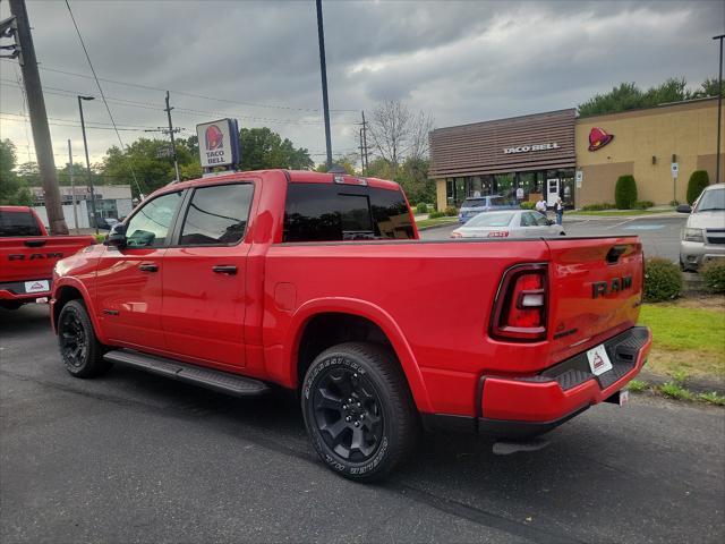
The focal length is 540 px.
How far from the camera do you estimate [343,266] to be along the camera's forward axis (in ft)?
10.1

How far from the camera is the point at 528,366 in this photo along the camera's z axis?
8.12ft

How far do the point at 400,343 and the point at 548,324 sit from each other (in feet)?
2.45

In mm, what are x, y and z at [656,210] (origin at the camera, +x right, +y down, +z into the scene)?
(17669, -3711, 32688)

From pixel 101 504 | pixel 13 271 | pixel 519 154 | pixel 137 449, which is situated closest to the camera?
pixel 101 504

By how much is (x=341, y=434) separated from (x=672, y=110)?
38.6 metres

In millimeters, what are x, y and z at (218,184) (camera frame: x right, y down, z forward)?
(-1095, -665, 4121)

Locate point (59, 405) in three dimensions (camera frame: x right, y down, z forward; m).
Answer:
(-2.64, 1.16, 4.75)

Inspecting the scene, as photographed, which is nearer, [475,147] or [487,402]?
[487,402]

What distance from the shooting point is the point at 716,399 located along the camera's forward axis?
429 centimetres

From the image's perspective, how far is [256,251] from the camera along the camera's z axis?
3.56 meters

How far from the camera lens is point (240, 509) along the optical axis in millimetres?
2932

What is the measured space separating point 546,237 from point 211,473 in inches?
95.3

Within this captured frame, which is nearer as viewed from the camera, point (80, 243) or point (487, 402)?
point (487, 402)

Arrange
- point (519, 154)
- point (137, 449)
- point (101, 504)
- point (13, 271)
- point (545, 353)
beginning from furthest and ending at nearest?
point (519, 154), point (13, 271), point (137, 449), point (101, 504), point (545, 353)

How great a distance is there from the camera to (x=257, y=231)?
3643 mm

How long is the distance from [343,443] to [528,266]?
1.59 metres

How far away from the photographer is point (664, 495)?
2967mm

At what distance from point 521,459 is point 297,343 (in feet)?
5.26

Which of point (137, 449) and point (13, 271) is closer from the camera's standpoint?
point (137, 449)

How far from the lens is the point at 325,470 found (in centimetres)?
336

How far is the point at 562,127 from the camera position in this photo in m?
37.1

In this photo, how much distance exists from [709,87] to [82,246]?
73225 millimetres
